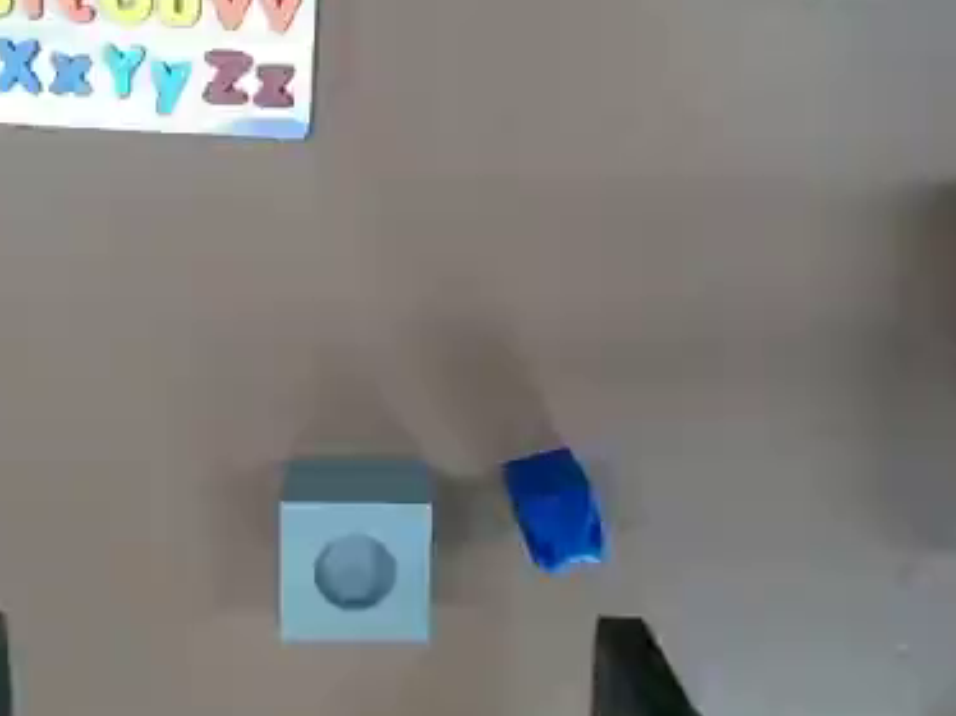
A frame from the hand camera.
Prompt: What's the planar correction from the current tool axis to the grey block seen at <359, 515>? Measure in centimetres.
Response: right: 0.1 cm; down: 12.4 cm

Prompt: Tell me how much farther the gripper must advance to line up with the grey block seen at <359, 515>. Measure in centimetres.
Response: 41.9 cm

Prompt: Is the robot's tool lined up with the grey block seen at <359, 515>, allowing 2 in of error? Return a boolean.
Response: false

